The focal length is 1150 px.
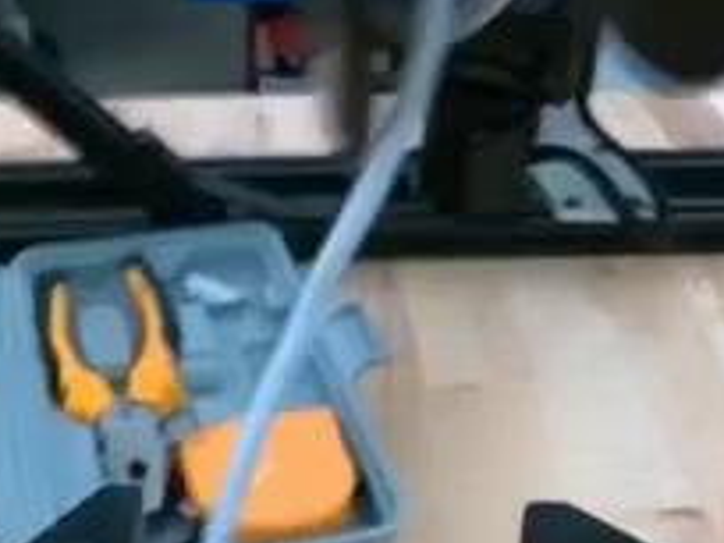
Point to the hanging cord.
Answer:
(239, 477)

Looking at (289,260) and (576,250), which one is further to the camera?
(576,250)

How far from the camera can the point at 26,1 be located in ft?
8.25

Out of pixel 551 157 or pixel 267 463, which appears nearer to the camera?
pixel 267 463

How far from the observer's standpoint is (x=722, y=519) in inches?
16.84

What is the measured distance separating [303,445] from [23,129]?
32.5 cm

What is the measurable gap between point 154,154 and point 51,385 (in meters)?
0.13

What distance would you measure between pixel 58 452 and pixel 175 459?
4.3 centimetres

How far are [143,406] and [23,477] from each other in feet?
0.18

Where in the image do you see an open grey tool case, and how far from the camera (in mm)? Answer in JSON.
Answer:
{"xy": [19, 427], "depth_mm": 409}

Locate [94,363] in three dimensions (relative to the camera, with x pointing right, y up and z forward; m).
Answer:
(-0.107, -0.037, 0.447)

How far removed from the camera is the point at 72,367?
17.34 inches

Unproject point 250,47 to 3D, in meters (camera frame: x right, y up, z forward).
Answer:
(-0.205, 0.393, 2.054)

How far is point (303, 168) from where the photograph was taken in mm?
584

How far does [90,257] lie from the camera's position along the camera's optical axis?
503 mm

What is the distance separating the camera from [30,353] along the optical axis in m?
0.45

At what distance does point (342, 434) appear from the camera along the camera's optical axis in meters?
0.42

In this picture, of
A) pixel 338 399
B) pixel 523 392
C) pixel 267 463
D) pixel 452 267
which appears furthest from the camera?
pixel 452 267

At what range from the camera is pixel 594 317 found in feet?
1.74
